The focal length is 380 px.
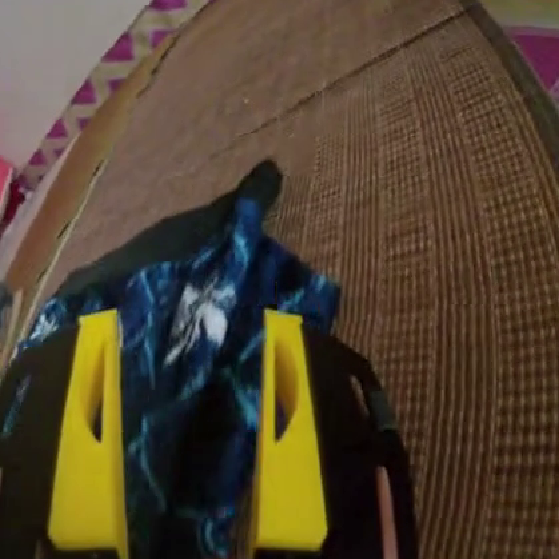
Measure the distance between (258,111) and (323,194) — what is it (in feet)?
0.951

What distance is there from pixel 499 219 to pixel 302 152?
26.5cm

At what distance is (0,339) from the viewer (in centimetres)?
83.6

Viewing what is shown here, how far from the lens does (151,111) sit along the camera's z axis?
110.9cm

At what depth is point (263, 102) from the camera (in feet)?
1.987

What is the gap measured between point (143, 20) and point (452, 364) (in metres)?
2.198

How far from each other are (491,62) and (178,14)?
1896 millimetres

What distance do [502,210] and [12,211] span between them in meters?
3.757

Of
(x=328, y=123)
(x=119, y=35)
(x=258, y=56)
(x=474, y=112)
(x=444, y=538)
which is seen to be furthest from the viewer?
(x=119, y=35)

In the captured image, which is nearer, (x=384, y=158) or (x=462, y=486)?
(x=462, y=486)

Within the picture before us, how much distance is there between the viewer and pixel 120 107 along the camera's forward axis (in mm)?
1546

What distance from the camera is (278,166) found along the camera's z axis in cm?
47.9

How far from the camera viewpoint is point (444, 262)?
0.272m

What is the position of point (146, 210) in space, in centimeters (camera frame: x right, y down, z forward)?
(-25.8, -14.1, 70.9)

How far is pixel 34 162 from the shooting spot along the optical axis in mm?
2740

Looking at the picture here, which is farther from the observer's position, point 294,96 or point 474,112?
point 294,96

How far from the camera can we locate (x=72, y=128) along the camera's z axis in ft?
7.843

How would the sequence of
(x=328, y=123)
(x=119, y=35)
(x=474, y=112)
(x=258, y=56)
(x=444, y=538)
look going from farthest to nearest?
(x=119, y=35), (x=258, y=56), (x=328, y=123), (x=474, y=112), (x=444, y=538)

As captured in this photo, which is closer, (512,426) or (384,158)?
(512,426)

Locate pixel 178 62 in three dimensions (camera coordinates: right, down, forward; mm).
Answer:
(-334, -804, 1238)

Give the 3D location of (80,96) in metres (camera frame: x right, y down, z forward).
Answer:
(-1.256, -1.258, 2.139)

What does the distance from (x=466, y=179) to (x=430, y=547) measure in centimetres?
26.1

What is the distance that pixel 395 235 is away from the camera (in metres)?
0.311
